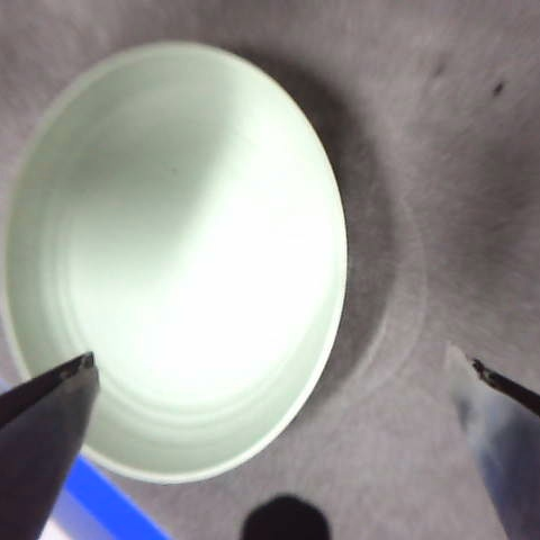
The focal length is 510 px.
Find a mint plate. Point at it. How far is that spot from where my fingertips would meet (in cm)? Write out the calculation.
Where the fingertips would meet: at (277, 366), depth ≈ 13.4 cm
Mint plate: at (180, 249), depth ≈ 25.0 cm
Forward = object depth - fingertip depth = 25.0 - 13.4 = 11.6 cm
Right of the fingertips ≈ -4.8 cm
Down from the fingertips ≈ -3.5 cm
Total distance = √(forward² + right² + down²) = √(11.6² + (-4.8)² + (-3.5)²) = 13.0 cm
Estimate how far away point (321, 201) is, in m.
0.203
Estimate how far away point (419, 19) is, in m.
0.207
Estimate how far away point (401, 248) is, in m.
0.208
